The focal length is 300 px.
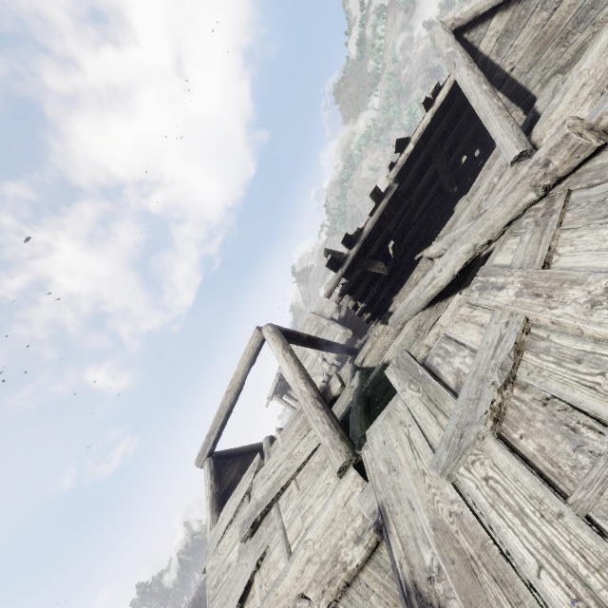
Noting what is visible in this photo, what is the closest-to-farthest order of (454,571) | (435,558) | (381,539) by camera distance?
1. (454,571)
2. (435,558)
3. (381,539)

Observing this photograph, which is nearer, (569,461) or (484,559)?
(569,461)

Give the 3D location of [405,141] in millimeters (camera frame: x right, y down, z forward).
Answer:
(2899, -4669, 8711)

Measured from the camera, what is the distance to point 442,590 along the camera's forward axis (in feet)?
7.26

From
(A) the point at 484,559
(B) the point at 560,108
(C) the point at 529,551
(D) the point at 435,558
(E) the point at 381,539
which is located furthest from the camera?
(B) the point at 560,108

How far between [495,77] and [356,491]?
10.8 m

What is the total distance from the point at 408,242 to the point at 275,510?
912 centimetres

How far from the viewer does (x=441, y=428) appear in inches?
119

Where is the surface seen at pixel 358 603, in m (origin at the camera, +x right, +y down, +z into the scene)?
(0.79, 4.31, 4.38)

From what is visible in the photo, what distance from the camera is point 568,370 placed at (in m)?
2.19

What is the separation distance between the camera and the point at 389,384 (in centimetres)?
655

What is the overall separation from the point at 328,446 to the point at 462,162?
10.0 m

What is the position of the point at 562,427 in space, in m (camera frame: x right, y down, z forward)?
(1.75, 0.83, 2.06)

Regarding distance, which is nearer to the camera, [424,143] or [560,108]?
[560,108]

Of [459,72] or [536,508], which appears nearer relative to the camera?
[536,508]

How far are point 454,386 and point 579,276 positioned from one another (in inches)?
59.3

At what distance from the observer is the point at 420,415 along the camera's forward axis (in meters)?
3.43

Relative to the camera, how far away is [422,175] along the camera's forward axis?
9.90 meters

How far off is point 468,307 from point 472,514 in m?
2.38

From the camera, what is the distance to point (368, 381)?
693cm

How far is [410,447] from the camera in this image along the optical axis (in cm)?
336

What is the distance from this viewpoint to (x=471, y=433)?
2.57m

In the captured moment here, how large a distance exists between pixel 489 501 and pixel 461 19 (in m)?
9.94
